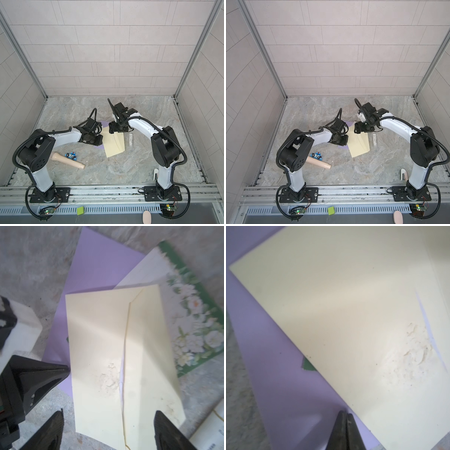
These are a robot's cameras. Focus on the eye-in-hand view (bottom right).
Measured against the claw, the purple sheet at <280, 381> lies left.
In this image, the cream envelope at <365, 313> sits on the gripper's right.
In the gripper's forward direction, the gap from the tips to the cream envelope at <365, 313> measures 0.02 m.
